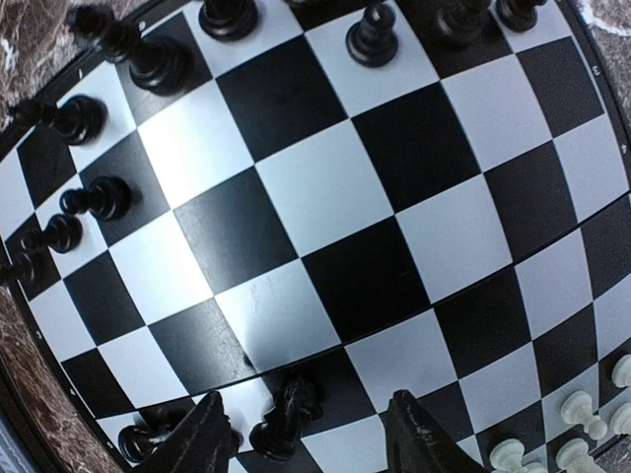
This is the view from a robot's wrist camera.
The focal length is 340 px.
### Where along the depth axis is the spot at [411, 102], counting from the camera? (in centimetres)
approximately 9 cm

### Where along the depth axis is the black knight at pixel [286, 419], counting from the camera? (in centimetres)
approximately 10 cm

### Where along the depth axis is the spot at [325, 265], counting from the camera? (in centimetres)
approximately 10 cm

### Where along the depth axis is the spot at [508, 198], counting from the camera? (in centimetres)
approximately 9 cm

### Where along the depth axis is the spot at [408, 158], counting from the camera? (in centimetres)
approximately 10 cm

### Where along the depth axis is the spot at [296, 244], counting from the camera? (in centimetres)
approximately 10 cm

